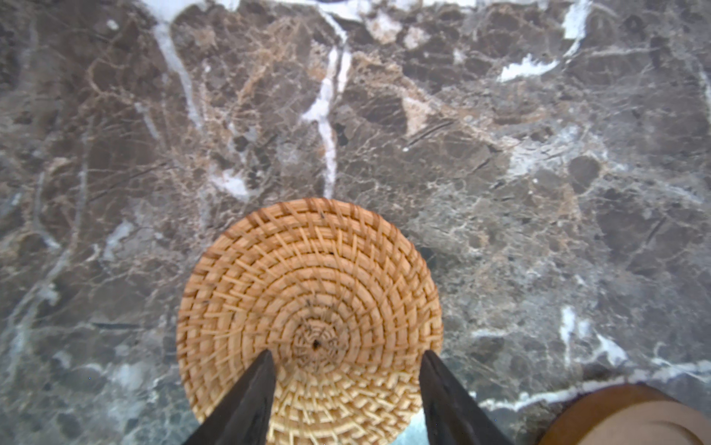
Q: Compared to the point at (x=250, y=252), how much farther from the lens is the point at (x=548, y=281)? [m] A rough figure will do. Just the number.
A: 0.02
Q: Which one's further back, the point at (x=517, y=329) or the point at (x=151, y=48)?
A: point at (x=517, y=329)
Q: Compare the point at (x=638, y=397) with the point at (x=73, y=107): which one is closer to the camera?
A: point at (x=73, y=107)
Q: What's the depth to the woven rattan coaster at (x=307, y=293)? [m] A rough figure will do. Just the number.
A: 0.10
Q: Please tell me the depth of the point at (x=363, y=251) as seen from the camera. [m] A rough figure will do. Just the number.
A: 0.10
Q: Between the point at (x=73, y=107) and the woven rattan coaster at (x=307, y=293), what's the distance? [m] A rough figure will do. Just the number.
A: 0.11
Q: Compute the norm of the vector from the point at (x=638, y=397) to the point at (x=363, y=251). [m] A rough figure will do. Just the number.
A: 0.15
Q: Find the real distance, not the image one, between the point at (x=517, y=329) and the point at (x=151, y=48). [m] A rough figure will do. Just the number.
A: 0.19
